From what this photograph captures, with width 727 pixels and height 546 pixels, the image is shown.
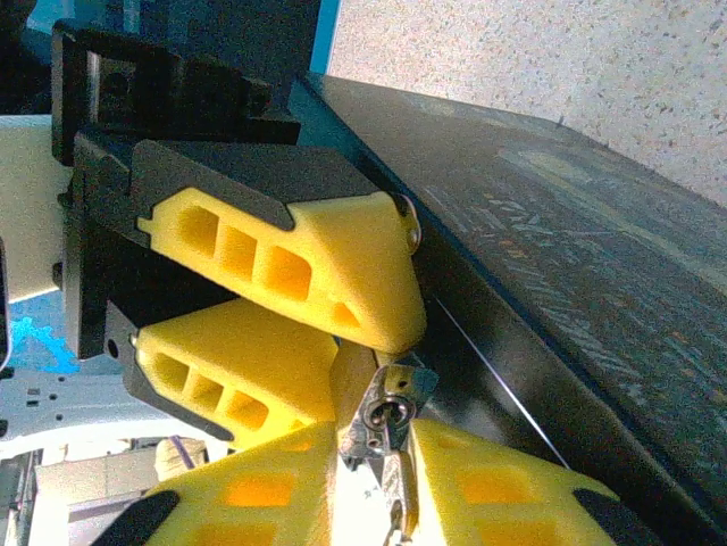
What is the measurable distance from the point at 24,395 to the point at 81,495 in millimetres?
5284

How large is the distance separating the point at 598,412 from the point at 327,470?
0.05 meters

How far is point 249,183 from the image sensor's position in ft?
0.30

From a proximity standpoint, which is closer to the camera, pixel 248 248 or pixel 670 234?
pixel 248 248

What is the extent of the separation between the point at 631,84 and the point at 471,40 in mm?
151

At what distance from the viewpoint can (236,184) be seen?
91mm

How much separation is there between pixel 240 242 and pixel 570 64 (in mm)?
267

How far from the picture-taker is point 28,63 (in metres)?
0.15

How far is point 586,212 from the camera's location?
0.479ft

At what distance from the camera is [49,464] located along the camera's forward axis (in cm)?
471.2

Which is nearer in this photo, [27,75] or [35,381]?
[27,75]

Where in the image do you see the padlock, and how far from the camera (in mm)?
(392, 413), 98 mm

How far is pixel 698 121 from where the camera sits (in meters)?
0.21

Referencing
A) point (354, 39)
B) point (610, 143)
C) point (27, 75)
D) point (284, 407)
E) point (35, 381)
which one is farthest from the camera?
point (354, 39)

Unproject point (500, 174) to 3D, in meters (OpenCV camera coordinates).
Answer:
(0.046, -0.035, 0.151)

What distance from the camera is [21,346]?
1.995 ft

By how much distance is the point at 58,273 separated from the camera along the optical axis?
5.12 inches

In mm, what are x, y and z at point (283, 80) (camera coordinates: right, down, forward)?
(-124, -298, 670)

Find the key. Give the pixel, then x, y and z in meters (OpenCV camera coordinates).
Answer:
(397,484), at (0.006, 0.041, 0.089)
